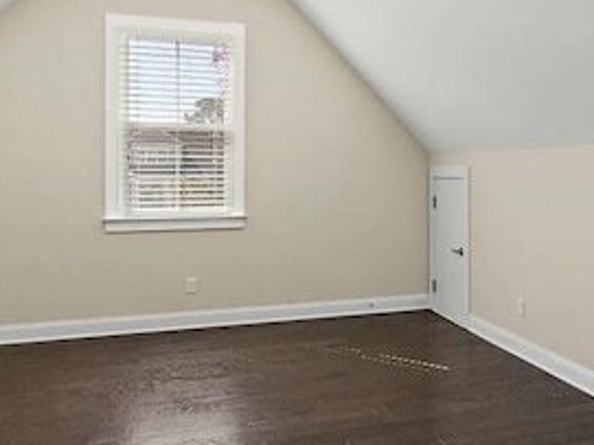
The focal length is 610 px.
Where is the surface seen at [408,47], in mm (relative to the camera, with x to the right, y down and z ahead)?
(736, -1139, 3850)

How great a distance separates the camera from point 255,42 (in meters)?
4.87

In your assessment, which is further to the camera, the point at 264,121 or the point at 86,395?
the point at 264,121

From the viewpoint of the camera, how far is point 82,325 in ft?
15.7

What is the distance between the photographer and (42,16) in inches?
182

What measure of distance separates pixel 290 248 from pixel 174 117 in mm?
1351

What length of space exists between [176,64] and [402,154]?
6.34ft

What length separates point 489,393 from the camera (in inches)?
127

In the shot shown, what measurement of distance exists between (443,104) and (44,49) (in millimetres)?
2826

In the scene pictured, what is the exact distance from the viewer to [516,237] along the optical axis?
12.7ft

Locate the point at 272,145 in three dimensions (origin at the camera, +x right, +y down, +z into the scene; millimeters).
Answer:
(-156, -621, 4973)

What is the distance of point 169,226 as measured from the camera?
487 cm

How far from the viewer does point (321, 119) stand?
5024mm

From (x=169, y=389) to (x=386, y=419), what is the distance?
50.6 inches

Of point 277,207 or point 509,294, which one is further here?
point 277,207

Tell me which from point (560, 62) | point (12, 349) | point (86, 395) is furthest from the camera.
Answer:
point (12, 349)

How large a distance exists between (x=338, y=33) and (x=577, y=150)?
7.09ft

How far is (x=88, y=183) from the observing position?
476 cm

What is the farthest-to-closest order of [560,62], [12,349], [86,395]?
[12,349], [86,395], [560,62]

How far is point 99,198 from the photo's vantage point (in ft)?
15.7

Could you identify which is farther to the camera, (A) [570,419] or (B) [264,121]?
(B) [264,121]

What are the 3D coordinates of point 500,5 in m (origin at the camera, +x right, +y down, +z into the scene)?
(0.96, -1.02, 2.70)

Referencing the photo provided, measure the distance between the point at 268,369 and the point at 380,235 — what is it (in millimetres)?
1754
